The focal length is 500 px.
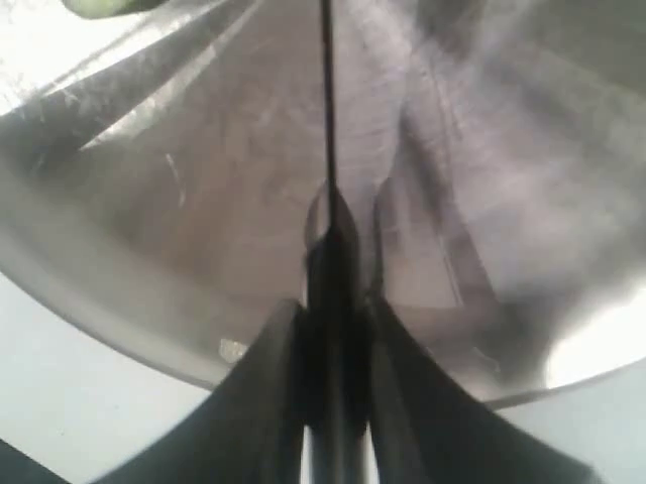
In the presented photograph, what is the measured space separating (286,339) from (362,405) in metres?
0.02

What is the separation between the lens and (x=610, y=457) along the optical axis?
164mm

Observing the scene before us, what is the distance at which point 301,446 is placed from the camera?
10.4 centimetres

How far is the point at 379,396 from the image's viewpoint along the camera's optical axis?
89 mm

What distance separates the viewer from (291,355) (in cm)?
9.3

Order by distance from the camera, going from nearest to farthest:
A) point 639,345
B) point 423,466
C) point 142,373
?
point 423,466 < point 639,345 < point 142,373

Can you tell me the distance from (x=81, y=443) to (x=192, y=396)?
0.07 meters

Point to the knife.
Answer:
(328, 112)

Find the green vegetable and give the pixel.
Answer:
[102, 7]

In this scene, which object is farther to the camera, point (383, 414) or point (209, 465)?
point (383, 414)

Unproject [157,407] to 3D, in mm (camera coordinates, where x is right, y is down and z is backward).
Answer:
(-65, 74, -199)

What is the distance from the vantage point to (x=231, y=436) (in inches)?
2.70

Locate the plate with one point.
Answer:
[203, 212]

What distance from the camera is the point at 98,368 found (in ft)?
0.64

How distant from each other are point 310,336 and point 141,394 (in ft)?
0.39

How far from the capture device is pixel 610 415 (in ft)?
0.52

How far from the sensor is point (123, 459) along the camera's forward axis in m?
0.22

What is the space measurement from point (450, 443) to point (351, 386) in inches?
1.75

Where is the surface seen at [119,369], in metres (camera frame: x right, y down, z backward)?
(-0.078, 0.058, -0.194)

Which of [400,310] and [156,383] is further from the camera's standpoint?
[156,383]
